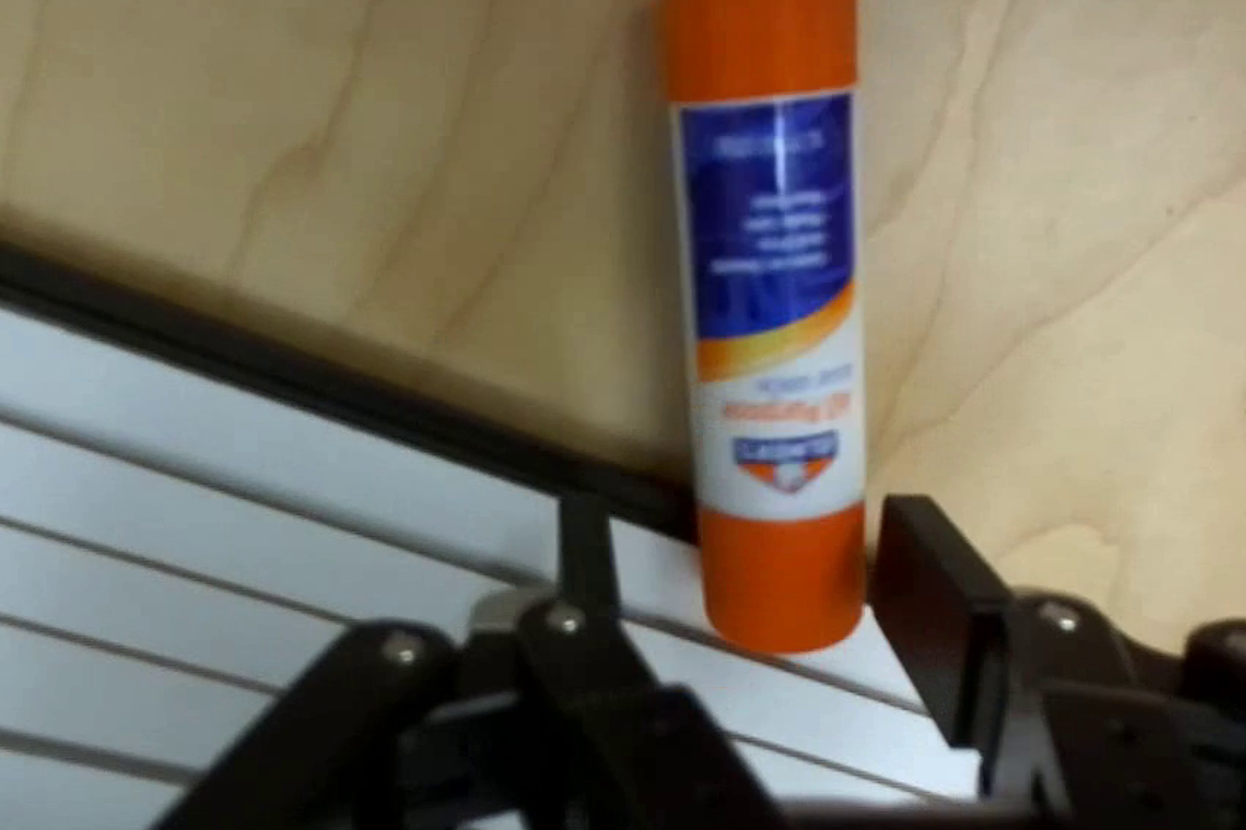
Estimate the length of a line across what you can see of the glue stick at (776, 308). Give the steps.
True size ≈ 2.4 cm
Opposite edges: (688, 310), (855, 307)
Size in pixels = √((855 - 688)² + (310 - 307)²) = 167 px
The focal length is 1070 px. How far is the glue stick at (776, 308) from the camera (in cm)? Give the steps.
Depth = focal length · true size / size in pixels = 1070 · 2.4 / 167 = 15.4 cm
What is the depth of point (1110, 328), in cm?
19.2
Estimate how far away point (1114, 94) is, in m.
0.174
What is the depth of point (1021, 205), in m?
0.180
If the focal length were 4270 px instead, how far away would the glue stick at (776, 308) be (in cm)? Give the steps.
Depth = focal length · true size / size in pixels = 4270 · 2.4 / 167 = 61.4 cm
